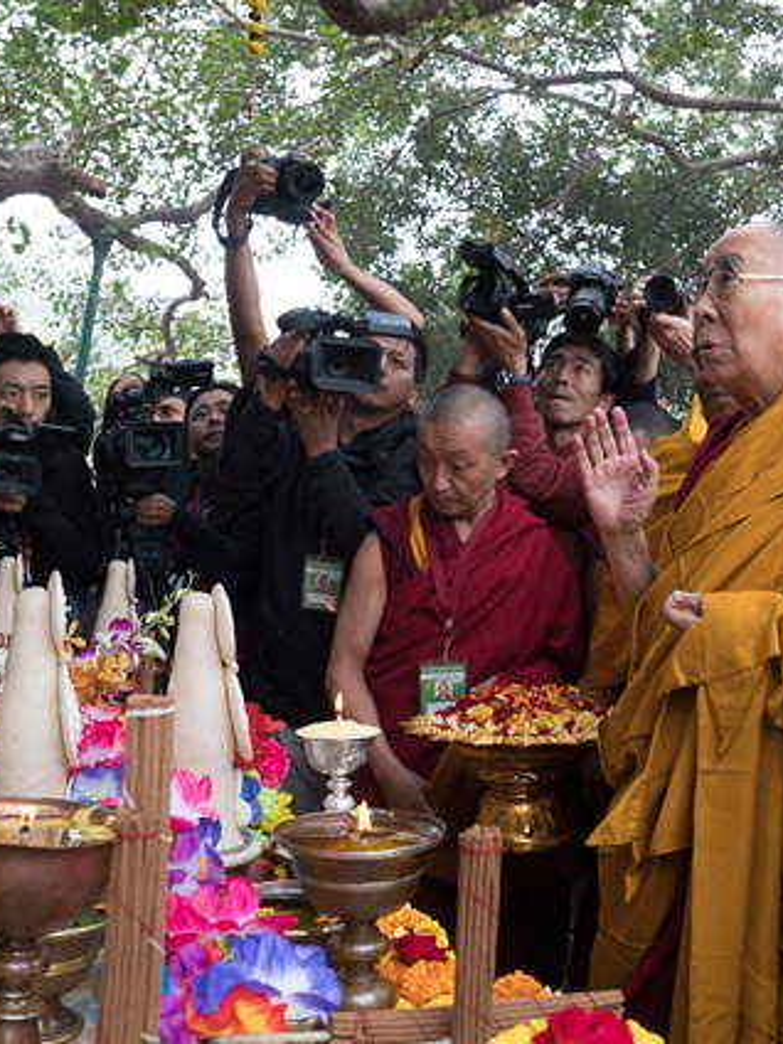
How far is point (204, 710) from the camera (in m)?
1.84
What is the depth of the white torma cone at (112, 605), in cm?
264.6
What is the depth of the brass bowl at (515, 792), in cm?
290.4
